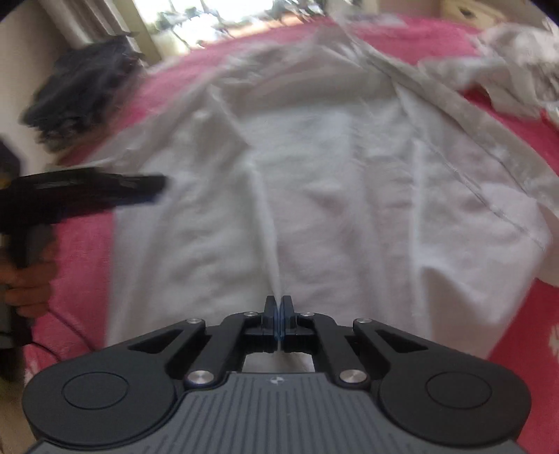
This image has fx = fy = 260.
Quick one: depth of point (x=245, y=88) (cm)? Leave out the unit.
32.8
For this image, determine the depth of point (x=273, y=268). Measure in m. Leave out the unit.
0.189
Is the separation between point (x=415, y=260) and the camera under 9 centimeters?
no
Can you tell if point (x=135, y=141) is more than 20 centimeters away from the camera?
yes
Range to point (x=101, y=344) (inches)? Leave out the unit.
7.6
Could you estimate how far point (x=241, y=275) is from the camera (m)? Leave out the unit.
0.195
